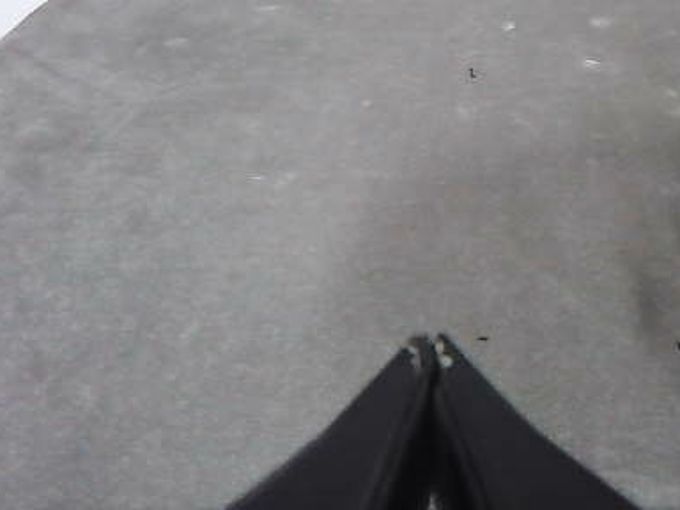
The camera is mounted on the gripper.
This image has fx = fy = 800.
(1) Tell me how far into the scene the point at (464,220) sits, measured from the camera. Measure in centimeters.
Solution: It's roughly 36.6 cm from the lens.
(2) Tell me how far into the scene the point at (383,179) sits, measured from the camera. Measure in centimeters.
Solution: It's roughly 40.1 cm from the lens.
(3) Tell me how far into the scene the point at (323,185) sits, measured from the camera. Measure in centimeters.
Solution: It's roughly 40.2 cm from the lens.
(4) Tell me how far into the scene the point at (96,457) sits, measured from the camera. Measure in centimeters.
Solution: It's roughly 27.8 cm from the lens.
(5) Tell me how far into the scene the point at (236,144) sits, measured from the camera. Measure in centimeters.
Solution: It's roughly 44.2 cm from the lens.
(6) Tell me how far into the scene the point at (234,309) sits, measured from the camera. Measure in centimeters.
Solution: It's roughly 33.1 cm from the lens.
